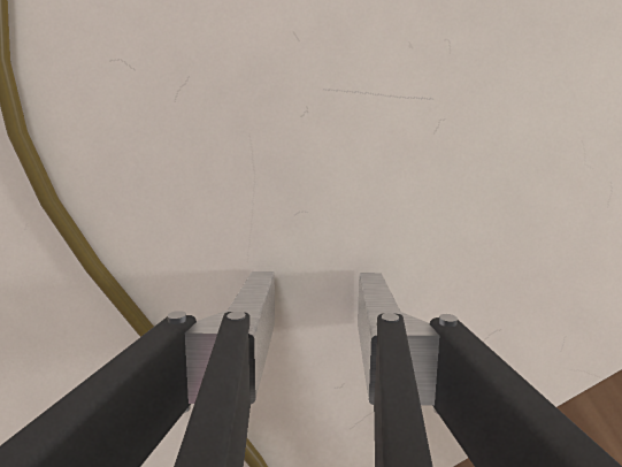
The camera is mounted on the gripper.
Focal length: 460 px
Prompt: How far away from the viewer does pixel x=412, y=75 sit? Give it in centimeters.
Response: Approximately 14.7 cm

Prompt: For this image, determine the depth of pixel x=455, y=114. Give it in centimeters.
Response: Approximately 15.0 cm

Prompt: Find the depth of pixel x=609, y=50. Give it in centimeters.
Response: Approximately 14.4 cm

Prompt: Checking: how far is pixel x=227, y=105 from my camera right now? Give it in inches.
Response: Approximately 5.9 in

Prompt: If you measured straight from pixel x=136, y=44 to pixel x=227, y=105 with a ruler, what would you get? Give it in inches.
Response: Approximately 1.3 in

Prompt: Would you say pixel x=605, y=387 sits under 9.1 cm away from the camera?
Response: No

